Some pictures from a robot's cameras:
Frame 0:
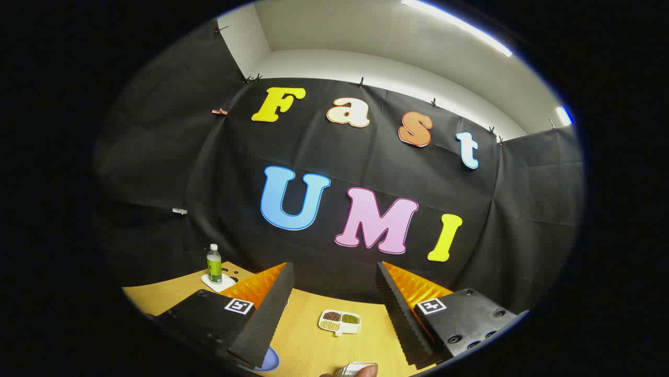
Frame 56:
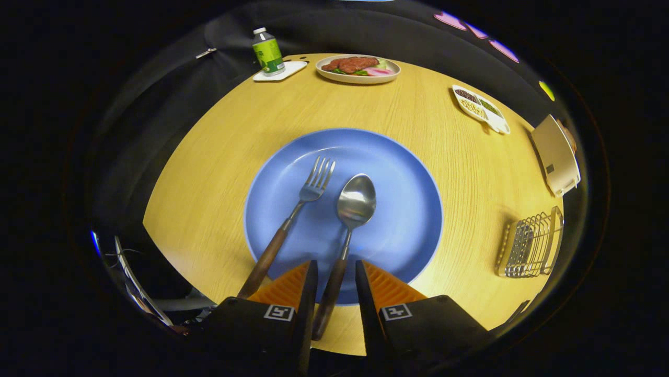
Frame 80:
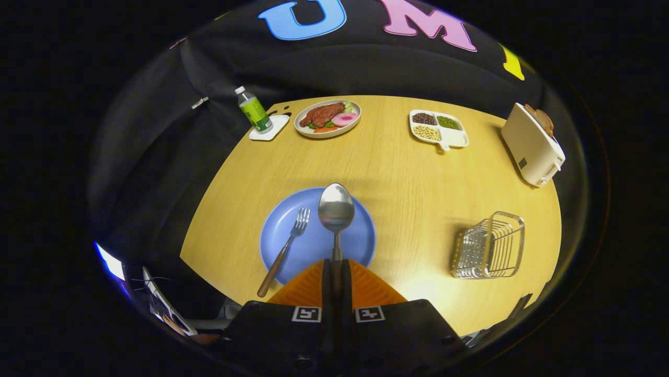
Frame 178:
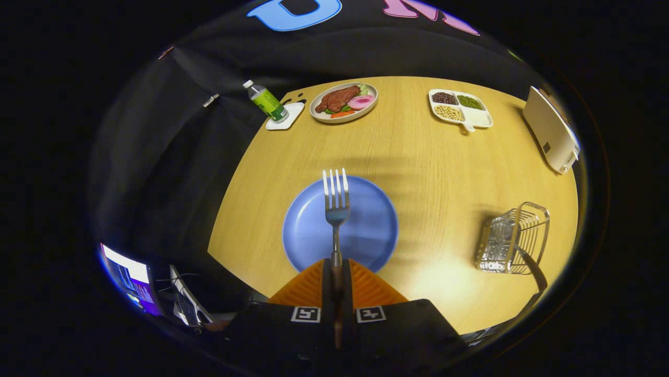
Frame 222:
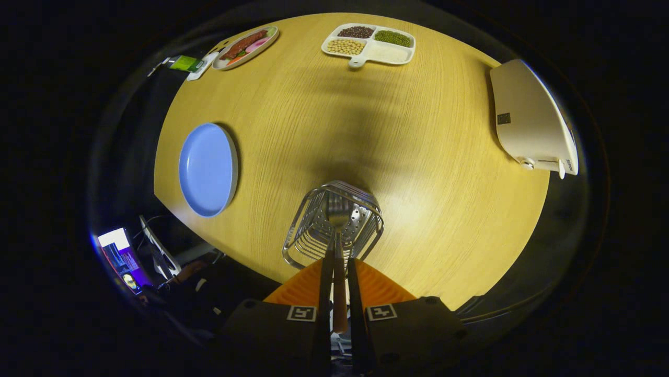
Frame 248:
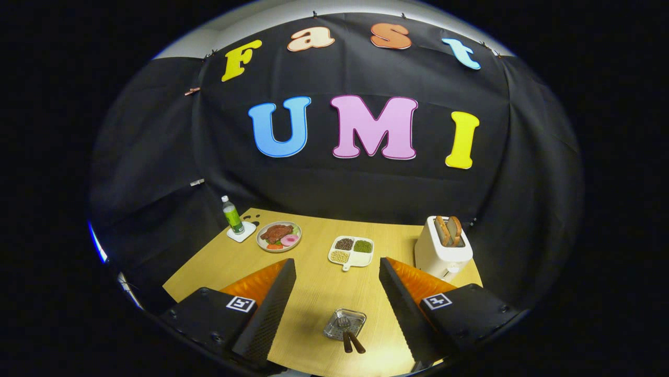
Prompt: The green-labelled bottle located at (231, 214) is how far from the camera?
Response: I'd say 66.8 cm.

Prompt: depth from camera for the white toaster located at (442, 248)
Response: 36.9 cm or so.

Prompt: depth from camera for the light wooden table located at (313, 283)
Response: Maybe 48.8 cm.

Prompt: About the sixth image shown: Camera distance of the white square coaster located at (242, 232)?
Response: Looks like 72.4 cm.

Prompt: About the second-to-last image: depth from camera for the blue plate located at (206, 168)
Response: Its depth is about 28.2 cm.

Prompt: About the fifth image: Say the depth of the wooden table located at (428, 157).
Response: It's 21.2 cm away.

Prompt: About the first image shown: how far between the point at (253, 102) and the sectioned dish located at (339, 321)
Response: It comes to 143.6 cm.

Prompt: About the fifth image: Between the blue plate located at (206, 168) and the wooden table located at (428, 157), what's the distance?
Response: About 41.4 cm apart.

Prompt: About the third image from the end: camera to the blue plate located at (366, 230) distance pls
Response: The blue plate located at (366, 230) sits about 27.7 cm away.

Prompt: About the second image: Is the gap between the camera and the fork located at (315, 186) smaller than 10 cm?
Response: no

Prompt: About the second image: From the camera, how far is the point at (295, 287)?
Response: The camera is 9.7 cm from the point at (295, 287).

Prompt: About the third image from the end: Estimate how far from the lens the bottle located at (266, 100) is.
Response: The camera is 42.2 cm from the bottle located at (266, 100).

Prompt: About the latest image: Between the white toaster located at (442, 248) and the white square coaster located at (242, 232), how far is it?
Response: It's about 82.5 cm.

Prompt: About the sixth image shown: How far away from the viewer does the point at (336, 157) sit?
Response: The camera is 75.2 cm from the point at (336, 157).

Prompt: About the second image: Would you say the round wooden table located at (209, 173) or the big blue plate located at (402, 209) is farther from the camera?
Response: The round wooden table is further.

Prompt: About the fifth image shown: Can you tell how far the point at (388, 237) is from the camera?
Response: It's 24.5 cm away.

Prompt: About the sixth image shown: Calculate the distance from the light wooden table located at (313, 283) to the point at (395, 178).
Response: roughly 59.7 cm

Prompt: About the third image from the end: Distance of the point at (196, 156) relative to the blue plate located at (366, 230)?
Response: It's about 89.1 cm.

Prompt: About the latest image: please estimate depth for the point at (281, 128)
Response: 72.1 cm, roughly.

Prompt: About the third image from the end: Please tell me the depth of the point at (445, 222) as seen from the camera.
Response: 24.0 cm, roughly.

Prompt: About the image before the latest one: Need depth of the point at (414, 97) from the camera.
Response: 19.7 cm.

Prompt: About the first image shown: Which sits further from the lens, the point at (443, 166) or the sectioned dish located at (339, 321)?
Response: The point at (443, 166) is the more distant one.

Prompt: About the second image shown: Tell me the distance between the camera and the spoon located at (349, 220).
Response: Around 17.1 cm.

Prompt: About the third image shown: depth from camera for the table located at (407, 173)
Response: It's about 33.5 cm away.

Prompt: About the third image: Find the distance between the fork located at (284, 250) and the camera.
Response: Roughly 26.7 cm.

